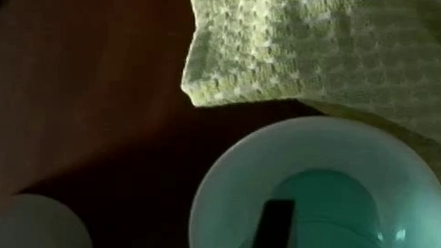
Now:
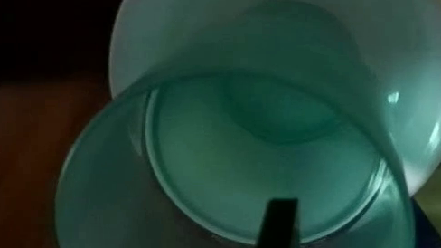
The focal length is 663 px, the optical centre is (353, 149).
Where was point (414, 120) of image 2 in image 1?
[422, 238]
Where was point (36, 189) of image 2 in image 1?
out of view
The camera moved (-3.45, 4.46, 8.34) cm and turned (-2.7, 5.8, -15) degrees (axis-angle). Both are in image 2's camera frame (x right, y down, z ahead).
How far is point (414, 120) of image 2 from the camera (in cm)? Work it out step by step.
In image 1: (422, 238)
Lens distortion: small
With the camera's turn undone = (422, 238) rotated by (2.7, -5.8, 15) degrees = (334, 212)
Parallax in y = 212 - 120 = 92 px
Pixels from centre = 212 - 149 = 63 px
Depth = (focal length * move down - pixels from centre * move ahead) / parallax = (663 * 4.46 - 63 * 8.34) / 92 = (2956.98 - 525.42) / 92 = 2431.56 / 92 = 26.4 cm
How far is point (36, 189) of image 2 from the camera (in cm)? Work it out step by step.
In image 1: out of view, so can't triangulate
Depth by eye: about 34.2 cm
